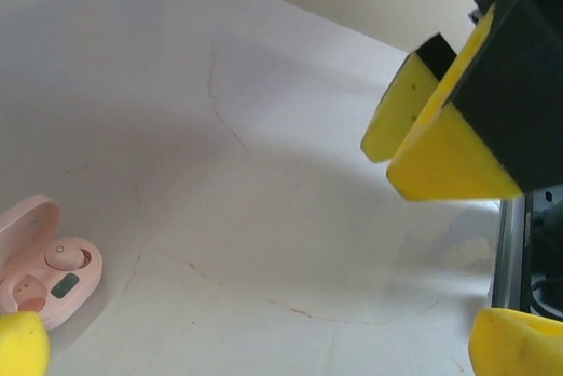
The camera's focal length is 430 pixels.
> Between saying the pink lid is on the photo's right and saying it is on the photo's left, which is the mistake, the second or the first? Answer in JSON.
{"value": "the first"}
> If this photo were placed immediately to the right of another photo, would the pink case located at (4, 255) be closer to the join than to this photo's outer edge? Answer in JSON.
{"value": "yes"}
